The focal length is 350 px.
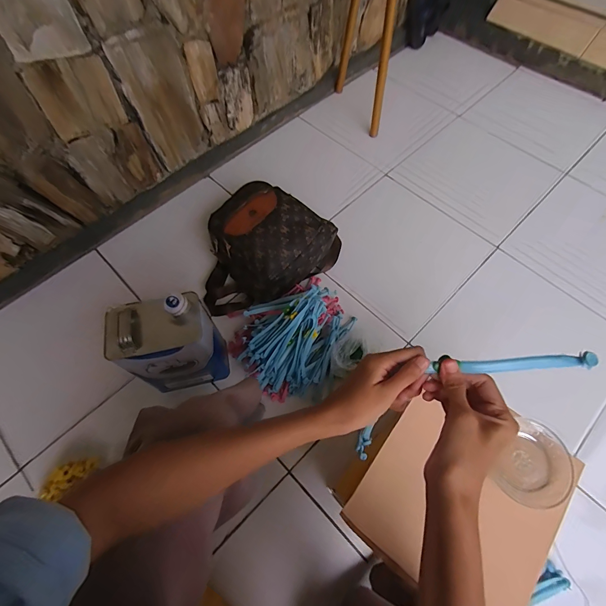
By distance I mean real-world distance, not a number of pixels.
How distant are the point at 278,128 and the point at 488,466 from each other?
112.2 centimetres

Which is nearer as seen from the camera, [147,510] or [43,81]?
[147,510]

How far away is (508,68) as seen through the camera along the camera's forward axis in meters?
1.29

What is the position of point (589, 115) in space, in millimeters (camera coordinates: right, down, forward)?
(946, -620, 1152)

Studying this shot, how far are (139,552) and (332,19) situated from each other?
4.432 ft

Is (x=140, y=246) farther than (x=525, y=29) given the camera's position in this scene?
No

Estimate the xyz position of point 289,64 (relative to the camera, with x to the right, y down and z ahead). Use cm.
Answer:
(-4.1, -71.9, 105.1)

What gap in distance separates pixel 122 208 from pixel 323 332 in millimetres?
643

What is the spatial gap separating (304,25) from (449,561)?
4.123 feet

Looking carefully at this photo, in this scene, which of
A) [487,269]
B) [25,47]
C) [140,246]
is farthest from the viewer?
[140,246]

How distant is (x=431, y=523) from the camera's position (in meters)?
0.29

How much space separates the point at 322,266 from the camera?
914 millimetres

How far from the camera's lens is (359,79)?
1233 mm

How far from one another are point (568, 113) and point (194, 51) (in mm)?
1199

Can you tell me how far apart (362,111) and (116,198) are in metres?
0.89

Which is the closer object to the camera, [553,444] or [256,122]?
[553,444]

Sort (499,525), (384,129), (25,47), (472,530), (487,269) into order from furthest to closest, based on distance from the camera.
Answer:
(384,129)
(487,269)
(25,47)
(499,525)
(472,530)

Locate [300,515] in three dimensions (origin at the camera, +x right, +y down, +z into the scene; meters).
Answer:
(-0.006, 0.416, 0.683)

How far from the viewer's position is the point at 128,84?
79.3cm

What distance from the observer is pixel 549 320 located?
33.90 inches

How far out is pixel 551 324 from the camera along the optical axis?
33.71 inches

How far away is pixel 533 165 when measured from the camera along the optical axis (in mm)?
1072

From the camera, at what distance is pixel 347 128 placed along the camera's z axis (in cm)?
122.5
